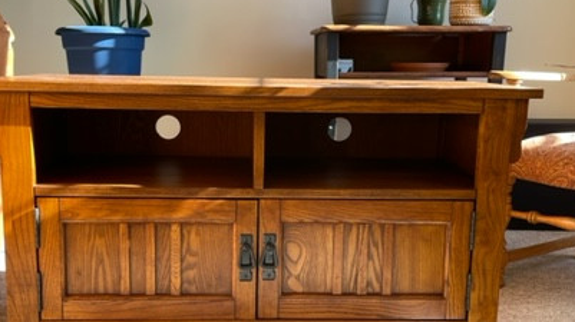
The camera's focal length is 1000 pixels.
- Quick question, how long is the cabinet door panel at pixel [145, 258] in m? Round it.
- 0.4 metres
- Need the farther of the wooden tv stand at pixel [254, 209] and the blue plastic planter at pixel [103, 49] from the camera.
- the blue plastic planter
